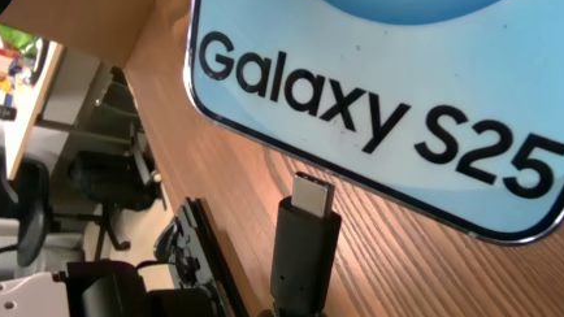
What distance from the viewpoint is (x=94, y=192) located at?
2169 mm

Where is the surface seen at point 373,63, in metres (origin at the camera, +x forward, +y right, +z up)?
(0.064, 0.014, 0.014)

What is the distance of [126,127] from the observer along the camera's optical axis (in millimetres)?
2453

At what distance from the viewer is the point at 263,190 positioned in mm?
431

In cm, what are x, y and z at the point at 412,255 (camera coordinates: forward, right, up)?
(29.4, 9.3, -6.9)

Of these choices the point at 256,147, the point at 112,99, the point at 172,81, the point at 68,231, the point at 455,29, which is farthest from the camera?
the point at 68,231

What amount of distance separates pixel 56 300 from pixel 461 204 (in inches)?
13.06

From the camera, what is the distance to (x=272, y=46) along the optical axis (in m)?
0.072

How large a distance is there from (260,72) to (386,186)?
0.029 meters

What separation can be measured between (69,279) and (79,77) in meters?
2.140

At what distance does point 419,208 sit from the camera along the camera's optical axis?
0.212 feet

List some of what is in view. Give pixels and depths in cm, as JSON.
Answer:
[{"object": "phone", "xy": [429, 47], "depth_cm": 5.9}, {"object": "connector", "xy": [307, 248], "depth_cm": 8.1}]

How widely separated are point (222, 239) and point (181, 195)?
0.117m

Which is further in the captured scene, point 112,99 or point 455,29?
point 112,99

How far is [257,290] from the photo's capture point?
1.352 feet

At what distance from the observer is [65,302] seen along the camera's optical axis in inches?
12.33

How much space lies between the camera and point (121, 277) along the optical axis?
352 mm

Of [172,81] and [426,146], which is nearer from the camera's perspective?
[426,146]
